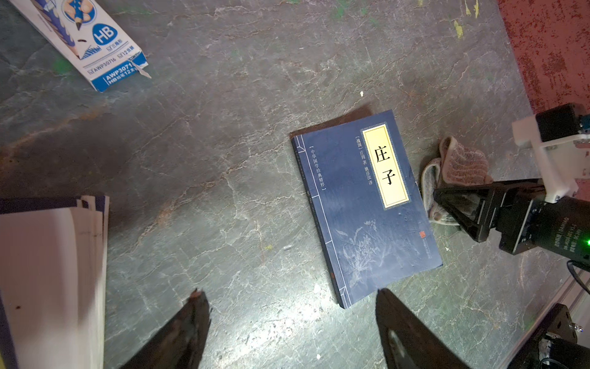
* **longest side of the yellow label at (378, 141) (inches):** 3.8
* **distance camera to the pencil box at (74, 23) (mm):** 168
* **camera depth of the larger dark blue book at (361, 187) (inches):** 9.9
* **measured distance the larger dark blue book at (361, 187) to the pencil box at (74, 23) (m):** 0.302
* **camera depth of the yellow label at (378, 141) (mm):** 264
